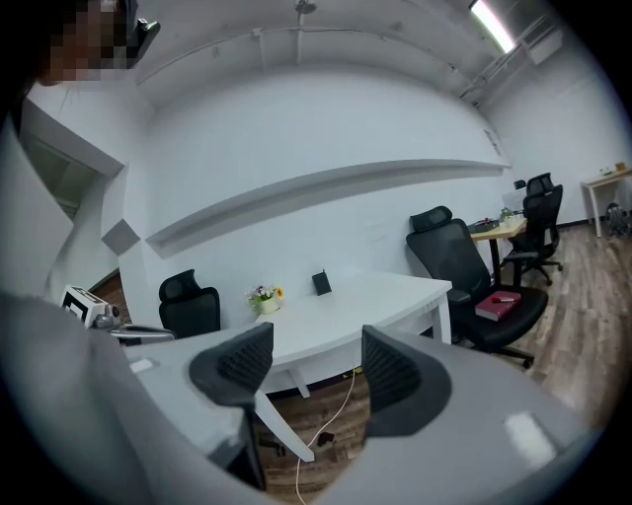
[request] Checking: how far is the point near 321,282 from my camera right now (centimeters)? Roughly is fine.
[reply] 87 cm
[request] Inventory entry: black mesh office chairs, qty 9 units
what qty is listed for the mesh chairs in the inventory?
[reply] The entry lists 9 units.
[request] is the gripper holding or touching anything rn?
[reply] No, the jaws are empty.
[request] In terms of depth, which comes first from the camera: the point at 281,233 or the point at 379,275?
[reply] the point at 379,275
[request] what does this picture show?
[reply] A fisheye view from a gripper of an office with a white desk, black chairs and a small pot of flowers.
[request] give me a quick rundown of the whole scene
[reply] It's an office-type room with white walls and a wood-look floor, seen through a wide fisheye lens. A white desk sits in the middle with a small pot of flowers and a small black object on it, and there are black office chairs around. More desks and chairs are off to the right, and the gripper's two dark jaws are in the foreground.
